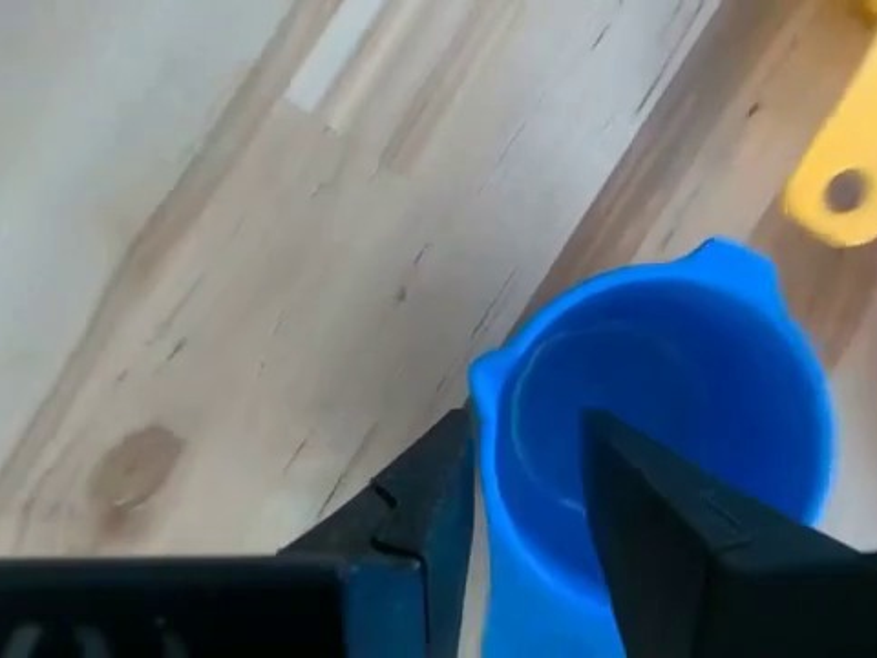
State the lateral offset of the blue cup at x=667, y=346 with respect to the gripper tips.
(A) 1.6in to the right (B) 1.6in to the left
A
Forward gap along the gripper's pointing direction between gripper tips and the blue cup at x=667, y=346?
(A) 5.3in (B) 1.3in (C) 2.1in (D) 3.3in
C
